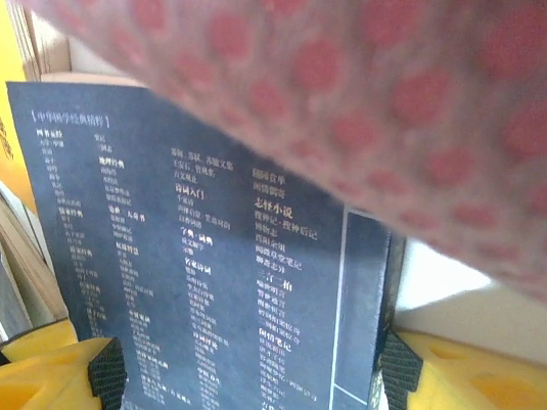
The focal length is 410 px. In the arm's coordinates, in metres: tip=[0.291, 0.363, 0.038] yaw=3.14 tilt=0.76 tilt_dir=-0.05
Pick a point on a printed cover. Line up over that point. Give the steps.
Printed cover: pixel (223, 265)
Spot straight below the gripper: (289, 327)
Error right in the picture ≈ -0.022 m
Error up in the picture ≈ 0.010 m
Picture right, in the arm's axes = (cos(yaw), sin(yaw)) = (cos(3.14), sin(3.14)) = (-1.000, 0.002)
Picture up, in the arm's axes = (-sin(yaw), cos(yaw)) = (-0.002, -1.000)
Move = error right · picture right + error up · picture up = -0.022 · (-1.000, 0.002) + 0.010 · (-0.002, -1.000) = (0.022, -0.010) m
Goal = tip + move = (0.291, 0.363) + (0.022, -0.010) = (0.313, 0.353) m
Length of the move = √(0.022² + (-0.010)²) = 0.024 m
Lined up before the move (within 0.02 m)? 0.024 ≥ 0.02, so no
